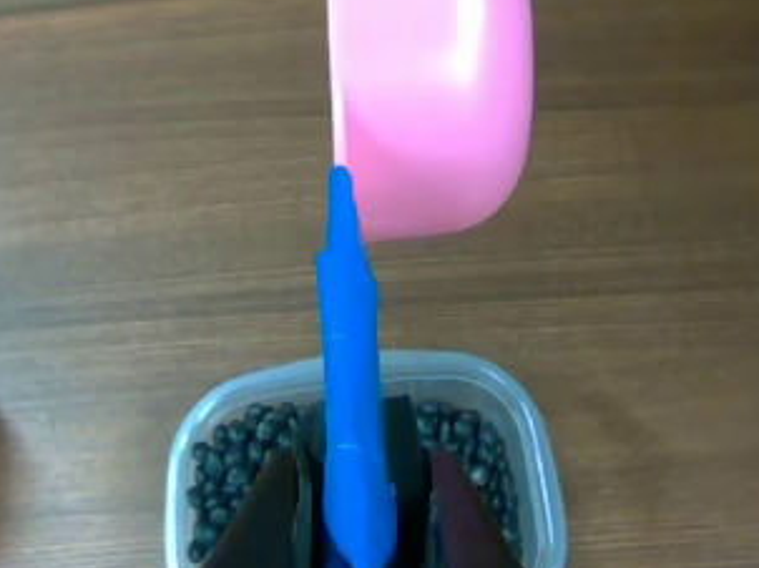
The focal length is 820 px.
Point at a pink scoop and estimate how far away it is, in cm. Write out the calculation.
Pixel: (431, 23)
Endpoints: (329, 49), (530, 43)
Size in pixels = √((530 - 329)² + (49 - 43)²) = 201 px
Actual size ≈ 3.4 cm
Distance = focal length · actual size / size in pixels = 820 · 3.4 / 201 = 13.9 cm
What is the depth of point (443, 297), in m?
0.443
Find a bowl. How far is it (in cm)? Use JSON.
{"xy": [446, 378], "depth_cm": 35.1}
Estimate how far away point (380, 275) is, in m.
0.452
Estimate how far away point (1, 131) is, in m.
0.517
